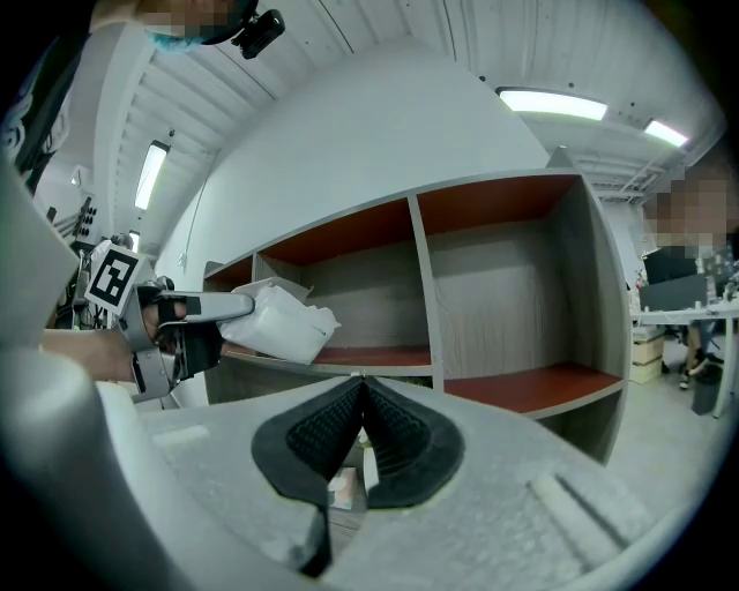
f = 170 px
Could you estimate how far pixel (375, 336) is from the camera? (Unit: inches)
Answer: 13
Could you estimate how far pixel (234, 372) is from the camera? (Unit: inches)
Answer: 18
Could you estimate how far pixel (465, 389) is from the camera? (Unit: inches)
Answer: 9
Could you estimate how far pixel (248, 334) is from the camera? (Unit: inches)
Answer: 7
